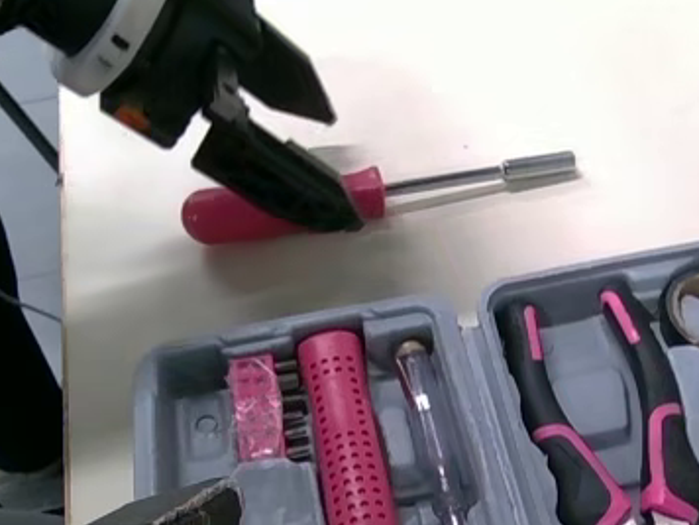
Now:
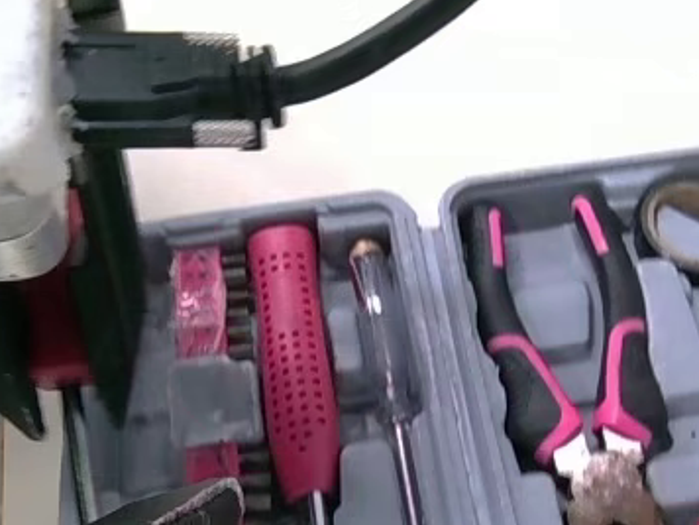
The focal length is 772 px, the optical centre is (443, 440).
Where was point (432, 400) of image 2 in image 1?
[487, 491]
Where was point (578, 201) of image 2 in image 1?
[606, 294]
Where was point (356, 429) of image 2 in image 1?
[412, 521]
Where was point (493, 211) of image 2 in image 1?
[528, 308]
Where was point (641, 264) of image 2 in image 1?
[670, 350]
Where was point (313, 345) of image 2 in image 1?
[368, 442]
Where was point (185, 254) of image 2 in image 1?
[240, 362]
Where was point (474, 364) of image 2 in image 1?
[523, 454]
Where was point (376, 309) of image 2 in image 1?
[424, 406]
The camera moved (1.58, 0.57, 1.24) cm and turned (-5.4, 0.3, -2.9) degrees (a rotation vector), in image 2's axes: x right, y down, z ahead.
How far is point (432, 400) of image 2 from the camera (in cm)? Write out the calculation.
Same point in image 1: (487, 491)
Lens distortion: small
Corrected for the turn = (487, 491) rotated by (5.4, -0.3, 2.9) degrees = (482, 420)
Disparity in x = 482 − 432 = 50 px
Pixels from centre = 482 − 443 = 39 px
Depth = (focal length × move right − pixels from centre × move ahead) / disparity = (772 × 1.58 − 39 × 1.24) / 50 = (1219.76 − 48.36) / 50 = 1171.4 / 50 = 23.4 cm
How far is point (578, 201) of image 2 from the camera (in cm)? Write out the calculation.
Same point in image 1: (606, 294)
Lens distortion: small
Corrected for the turn = (606, 294) rotated by (5.4, -0.3, 2.9) degrees = (615, 226)
Disparity in x = 615 − 578 = 37 px
Pixels from centre = 615 − 443 = 172 px
Depth = (focal length × move right − pixels from centre × move ahead) / disparity = (772 × 1.58 − 172 × 1.24) / 37 = (1219.76 − 213.28) / 37 = 1006.48 / 37 = 27.2 cm
